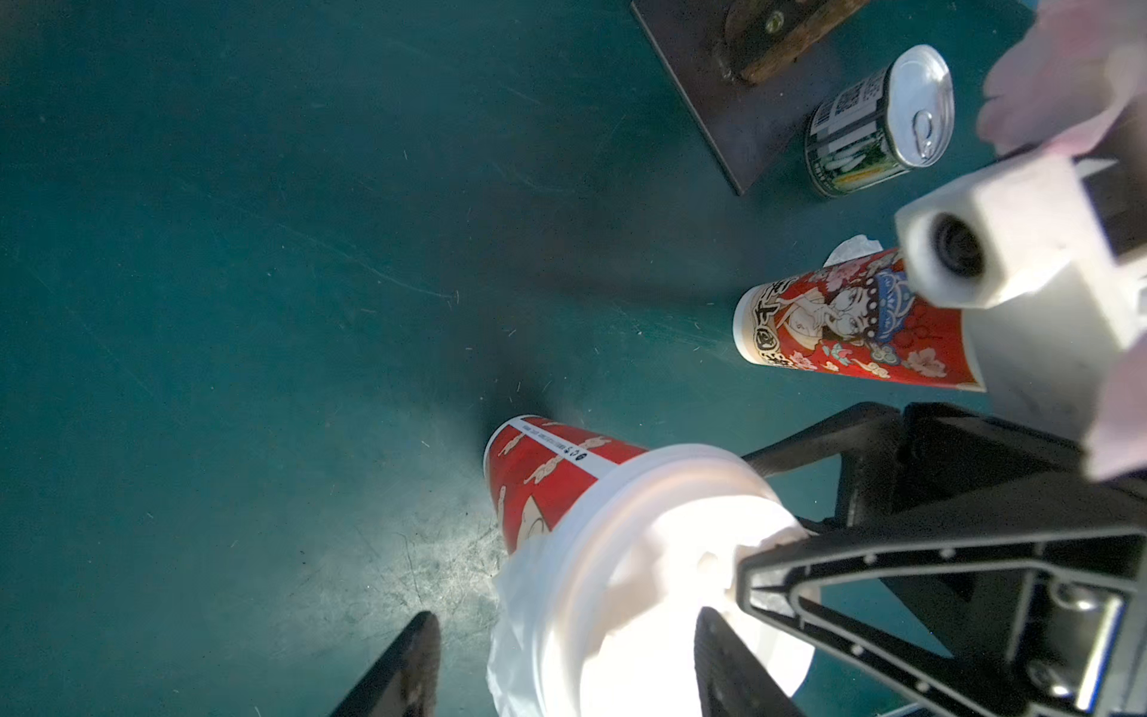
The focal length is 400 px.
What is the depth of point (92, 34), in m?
0.179
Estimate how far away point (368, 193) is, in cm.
22.2
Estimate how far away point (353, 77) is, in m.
0.215
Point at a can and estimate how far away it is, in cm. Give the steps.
Position in the image: (882, 120)
Edge pixels: (855, 84), (909, 170)
Size in the image = sqrt((909 - 855)**2 + (170 - 84)**2) = 102 px
True size ~ 7.0 cm
Depth = focal length * true size / size in the image = 400 * 7.0 / 102 = 27.5 cm
